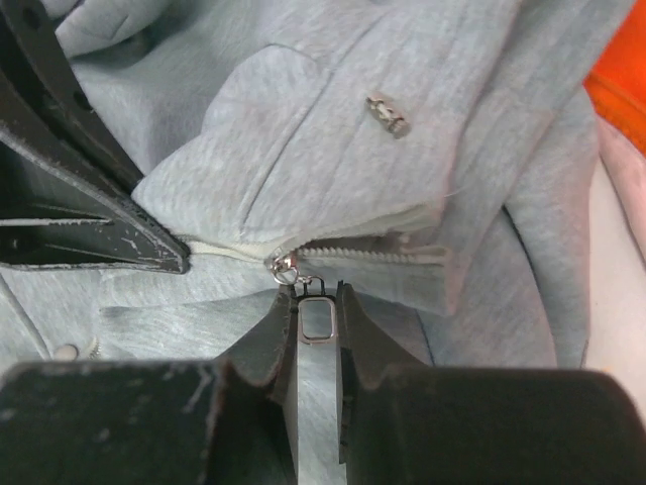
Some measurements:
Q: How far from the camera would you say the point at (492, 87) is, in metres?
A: The camera is 0.194 metres from the point at (492, 87).
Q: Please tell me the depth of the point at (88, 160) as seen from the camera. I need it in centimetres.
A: I'd say 15.8 centimetres.
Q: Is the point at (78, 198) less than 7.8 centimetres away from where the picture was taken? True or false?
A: False.
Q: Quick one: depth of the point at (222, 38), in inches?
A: It's roughly 11.5 inches from the lens.
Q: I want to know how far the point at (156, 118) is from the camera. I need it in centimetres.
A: Around 26.7 centimetres.
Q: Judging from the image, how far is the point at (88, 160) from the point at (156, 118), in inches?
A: They're about 4.8 inches apart.
